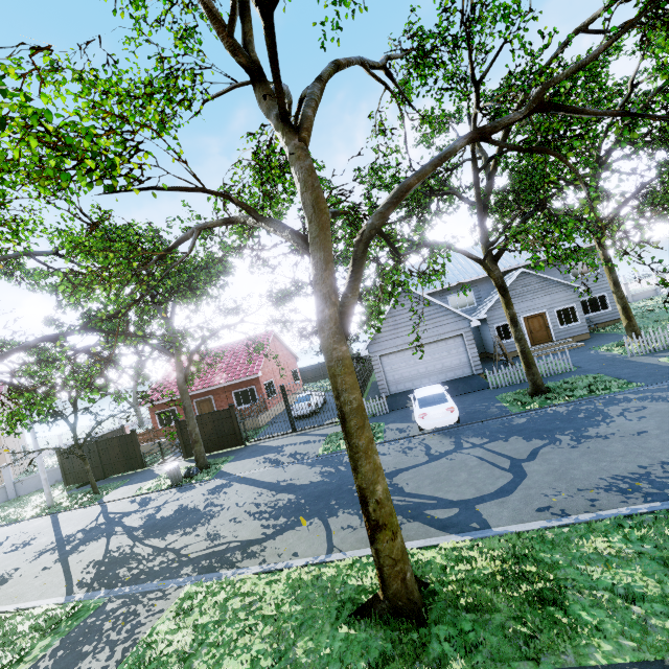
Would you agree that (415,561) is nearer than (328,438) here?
Yes

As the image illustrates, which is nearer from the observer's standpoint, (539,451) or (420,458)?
(539,451)

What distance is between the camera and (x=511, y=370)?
17172mm

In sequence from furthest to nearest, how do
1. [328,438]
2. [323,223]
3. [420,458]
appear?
[328,438]
[420,458]
[323,223]

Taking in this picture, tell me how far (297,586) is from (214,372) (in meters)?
22.3

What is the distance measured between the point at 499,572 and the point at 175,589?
7340 millimetres

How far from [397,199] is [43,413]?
15.0 metres

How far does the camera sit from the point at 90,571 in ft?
33.1

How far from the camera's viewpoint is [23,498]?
894 inches

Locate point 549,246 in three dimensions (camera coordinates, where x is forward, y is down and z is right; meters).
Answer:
(6.68, -1.76, 4.29)

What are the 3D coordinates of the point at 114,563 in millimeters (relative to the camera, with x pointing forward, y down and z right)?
(10141, 6956, -6671)

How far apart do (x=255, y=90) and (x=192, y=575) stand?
1117cm

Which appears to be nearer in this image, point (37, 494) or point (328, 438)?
point (328, 438)

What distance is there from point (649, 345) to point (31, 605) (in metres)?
25.2

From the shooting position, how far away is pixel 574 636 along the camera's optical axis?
4.41m

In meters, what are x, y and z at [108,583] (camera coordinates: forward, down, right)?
(9.15, 6.82, -6.19)

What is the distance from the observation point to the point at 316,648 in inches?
209

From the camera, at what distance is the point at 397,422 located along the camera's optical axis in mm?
16172

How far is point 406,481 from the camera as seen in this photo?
1021cm

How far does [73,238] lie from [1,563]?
12633 mm

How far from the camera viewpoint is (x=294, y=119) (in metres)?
7.83

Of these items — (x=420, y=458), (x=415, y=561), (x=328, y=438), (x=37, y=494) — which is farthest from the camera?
(x=37, y=494)

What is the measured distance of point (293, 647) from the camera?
544cm
